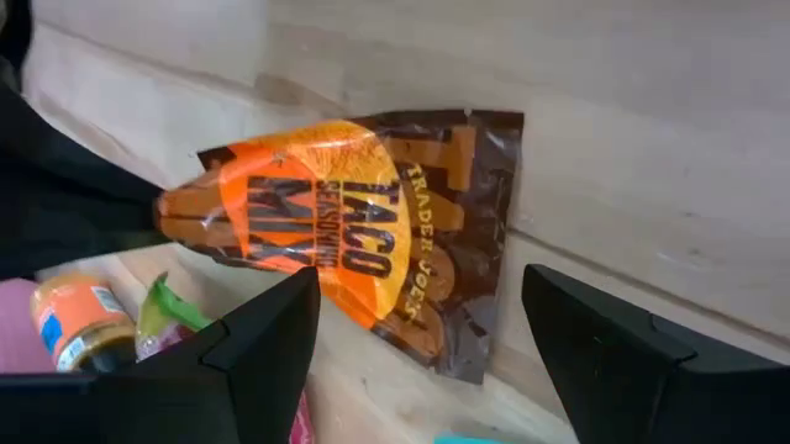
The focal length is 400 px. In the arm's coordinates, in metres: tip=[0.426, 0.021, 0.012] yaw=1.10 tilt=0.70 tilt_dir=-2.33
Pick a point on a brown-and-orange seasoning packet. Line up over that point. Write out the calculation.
Brown-and-orange seasoning packet: pixel (365, 197)
Where the gripper would land: (462, 274)
Offset right in the picture ≈ -0.032 m
Offset up in the picture ≈ 0.022 m
Picture right, in the arm's axes = (cos(yaw), sin(yaw)) = (cos(1.10), sin(1.10)) = (0.454, 0.891)
Picture up, in the arm's axes = (-sin(yaw), cos(yaw)) = (-0.891, 0.454)
Move = offset right × picture right + offset up × picture up = -0.032 × (0.454, 0.891) + 0.022 × (-0.891, 0.454) = (-0.034, -0.019) m
Goal = tip + move = (0.426, 0.021) + (-0.034, -0.019) = (0.392, 0.002) m
Length of the move = √((-0.034)² + (-0.019)²) = 0.039 m
Lined up already (within 0.02 m)? 0.039 ≥ 0.02, so no
